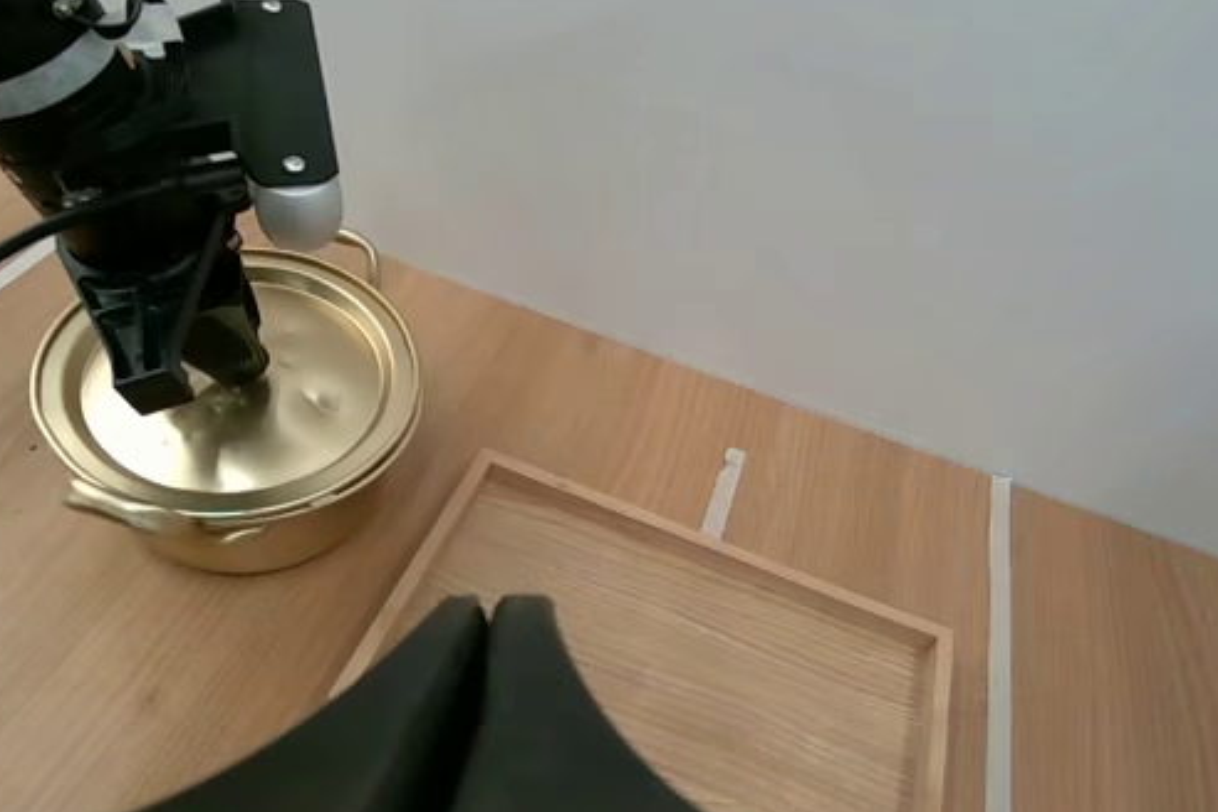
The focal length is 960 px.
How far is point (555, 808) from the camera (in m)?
0.065
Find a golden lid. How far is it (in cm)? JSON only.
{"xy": [280, 444], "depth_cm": 42.6}
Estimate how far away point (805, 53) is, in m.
0.471
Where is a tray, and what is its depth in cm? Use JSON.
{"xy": [786, 701], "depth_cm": 45.0}
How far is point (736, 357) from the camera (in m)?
0.605
